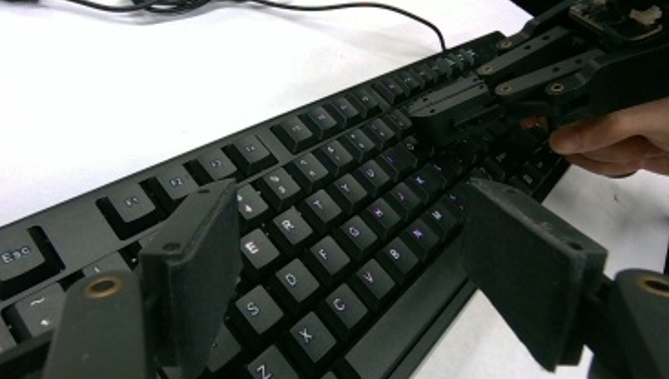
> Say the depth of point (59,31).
Approx. 21.0 cm.
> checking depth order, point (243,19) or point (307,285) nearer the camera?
Point (307,285).
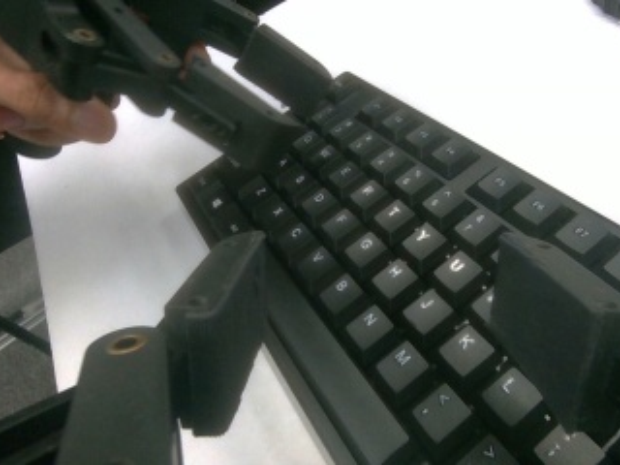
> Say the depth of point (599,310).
Approx. 6.5 cm.
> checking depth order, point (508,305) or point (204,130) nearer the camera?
Point (508,305).
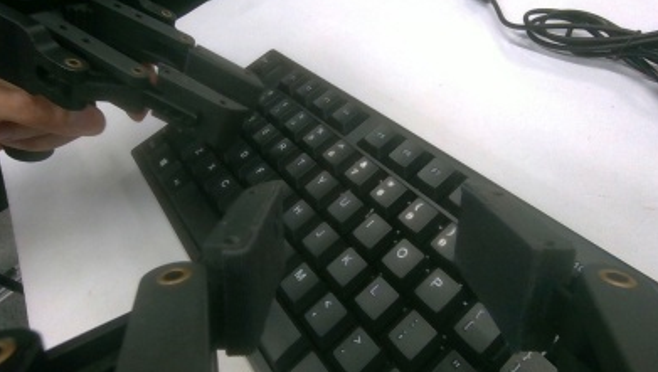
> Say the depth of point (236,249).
Approx. 6.9 cm.
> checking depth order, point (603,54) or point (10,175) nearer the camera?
Point (603,54).
